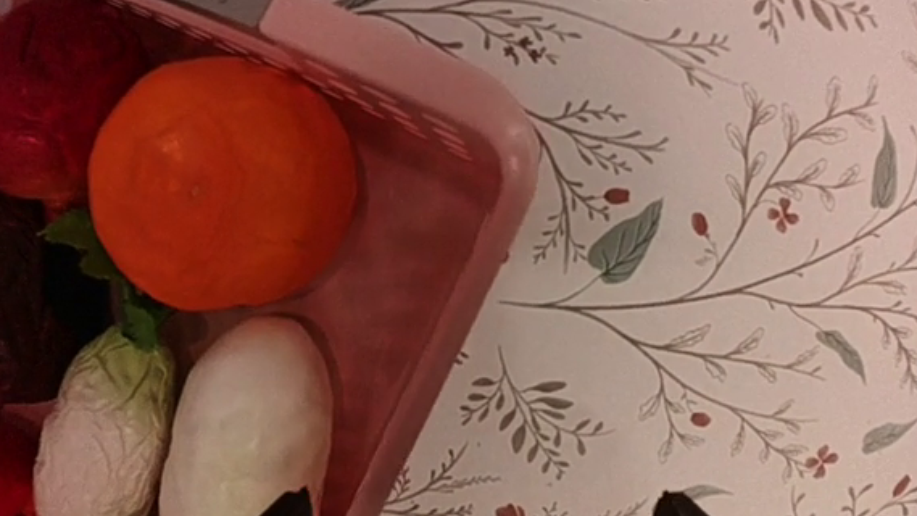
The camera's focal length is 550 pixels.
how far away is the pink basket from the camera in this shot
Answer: 0.181 meters.
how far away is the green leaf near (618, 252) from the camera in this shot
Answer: 0.182 meters.
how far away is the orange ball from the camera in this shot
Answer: 0.127 meters.
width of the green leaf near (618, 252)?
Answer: 0.015 meters.
